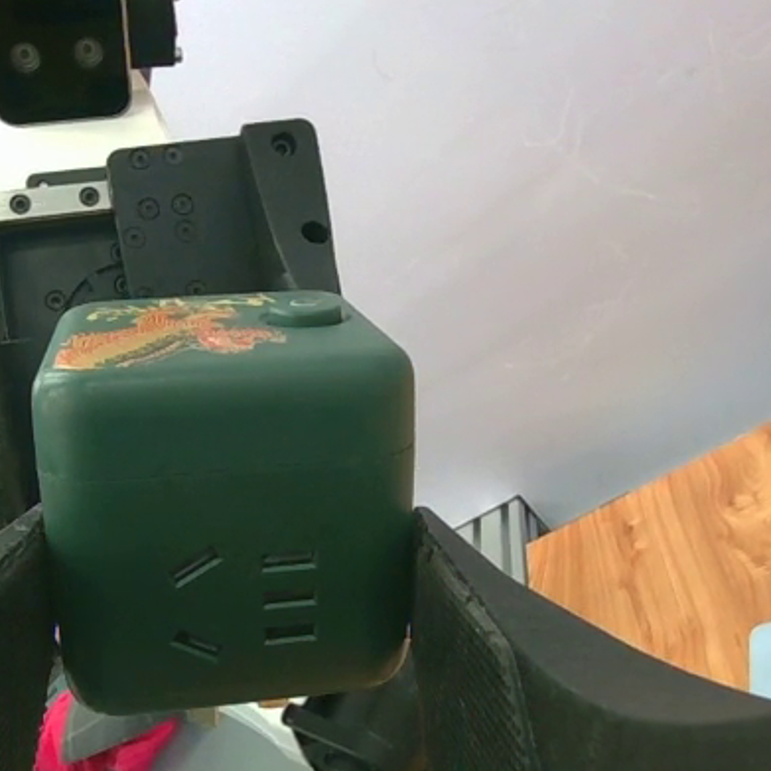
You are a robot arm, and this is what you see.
How wide should I open the fingers to get around the green charger in inches?
Answer: 2.1
Estimate depth: the green charger. (Unit: inches)
Answer: 4.6
